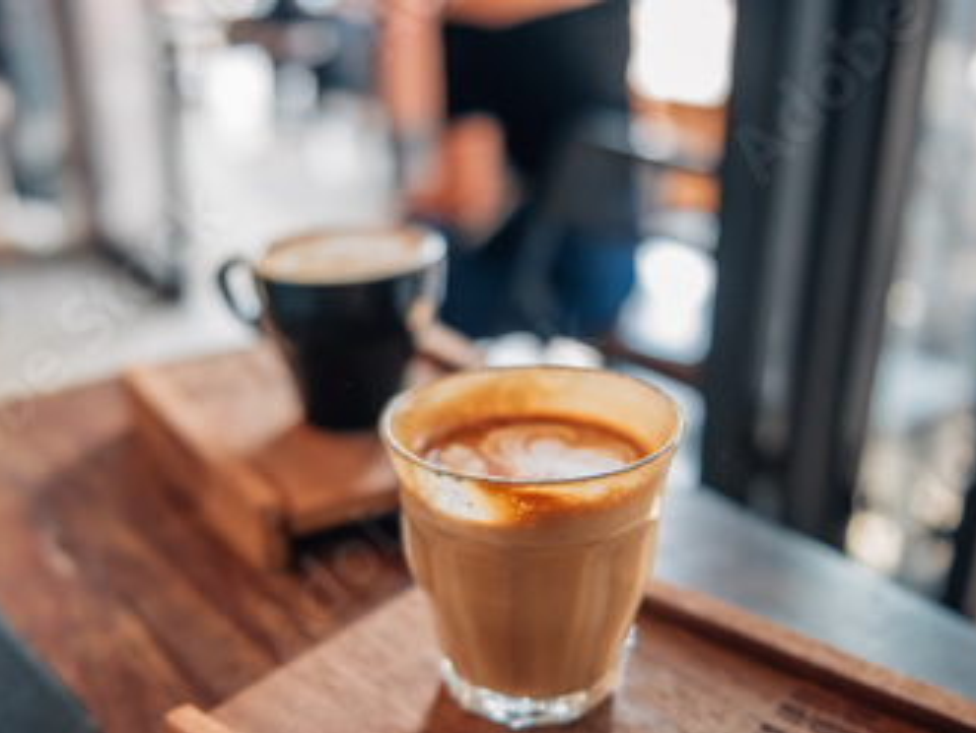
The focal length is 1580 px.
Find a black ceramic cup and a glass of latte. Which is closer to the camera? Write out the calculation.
Black ceramic cup: at (344, 311), depth: about 56.2 cm
Glass of latte: at (530, 527), depth: about 42.6 cm
Compare the depths: 42.6 < 56.2
Closer to the camera: glass of latte
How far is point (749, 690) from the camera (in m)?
0.473
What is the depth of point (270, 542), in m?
0.558
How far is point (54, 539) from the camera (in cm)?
58.9
